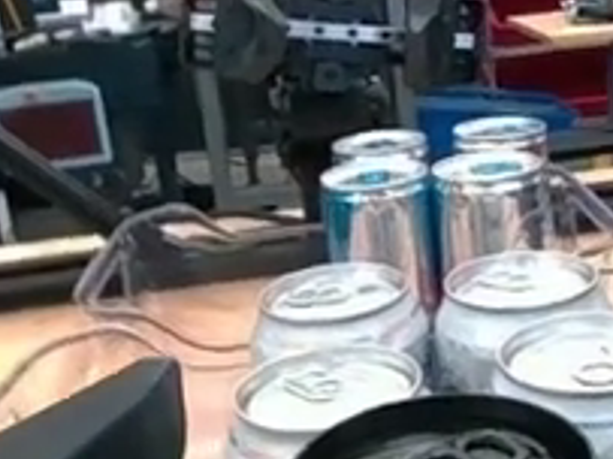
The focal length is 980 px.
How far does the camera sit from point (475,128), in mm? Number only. 514
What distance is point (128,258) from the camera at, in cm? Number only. 73
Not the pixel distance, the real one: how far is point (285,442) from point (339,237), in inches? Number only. 8
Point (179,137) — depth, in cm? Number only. 293
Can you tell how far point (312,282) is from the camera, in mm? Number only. 373
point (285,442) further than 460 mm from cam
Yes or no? no
